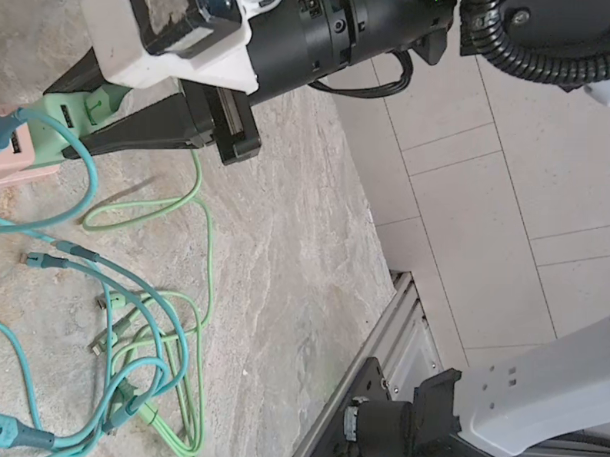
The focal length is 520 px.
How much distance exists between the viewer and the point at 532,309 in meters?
0.854

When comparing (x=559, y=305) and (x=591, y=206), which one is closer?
(x=591, y=206)

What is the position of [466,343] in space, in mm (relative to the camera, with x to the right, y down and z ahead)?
(234, 171, 903)

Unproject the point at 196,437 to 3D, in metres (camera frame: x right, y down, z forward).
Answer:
(-0.087, 0.153, 0.392)

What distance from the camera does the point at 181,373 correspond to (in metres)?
0.389

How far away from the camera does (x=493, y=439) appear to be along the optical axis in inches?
20.18

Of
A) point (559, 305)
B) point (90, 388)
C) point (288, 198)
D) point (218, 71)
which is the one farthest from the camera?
point (559, 305)

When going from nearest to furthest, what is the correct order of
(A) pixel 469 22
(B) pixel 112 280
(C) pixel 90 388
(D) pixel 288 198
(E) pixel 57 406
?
(A) pixel 469 22, (E) pixel 57 406, (C) pixel 90 388, (B) pixel 112 280, (D) pixel 288 198

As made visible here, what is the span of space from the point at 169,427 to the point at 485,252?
60.4cm

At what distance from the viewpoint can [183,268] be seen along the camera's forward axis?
1.394 ft

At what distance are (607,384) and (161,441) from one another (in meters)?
0.324

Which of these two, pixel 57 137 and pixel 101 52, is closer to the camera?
pixel 101 52

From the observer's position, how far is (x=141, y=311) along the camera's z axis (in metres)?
0.374

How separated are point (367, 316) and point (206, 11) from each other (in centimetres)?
58.1

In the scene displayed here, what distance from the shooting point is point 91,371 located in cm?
32.6

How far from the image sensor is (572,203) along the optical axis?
78.8 cm

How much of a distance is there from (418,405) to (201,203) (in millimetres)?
298

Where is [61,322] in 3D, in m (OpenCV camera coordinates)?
(-0.162, 0.059, 0.312)

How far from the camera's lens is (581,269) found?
2.672 ft

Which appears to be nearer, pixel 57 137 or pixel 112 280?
pixel 57 137

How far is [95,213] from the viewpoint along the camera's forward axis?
1.151 ft

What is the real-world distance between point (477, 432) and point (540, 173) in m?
0.389

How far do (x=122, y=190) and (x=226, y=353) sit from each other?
167mm
